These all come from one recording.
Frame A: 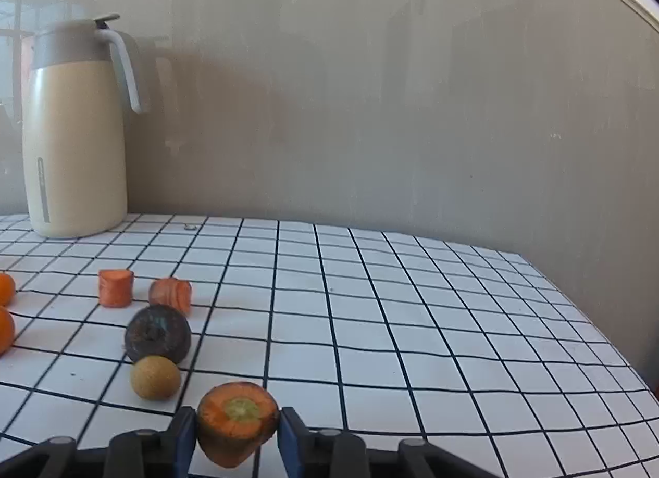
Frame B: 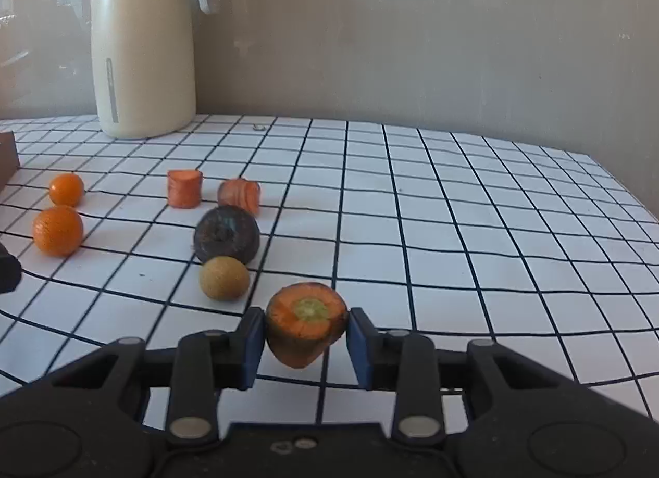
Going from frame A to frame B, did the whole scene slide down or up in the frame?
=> up
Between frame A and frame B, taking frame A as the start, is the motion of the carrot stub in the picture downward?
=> no
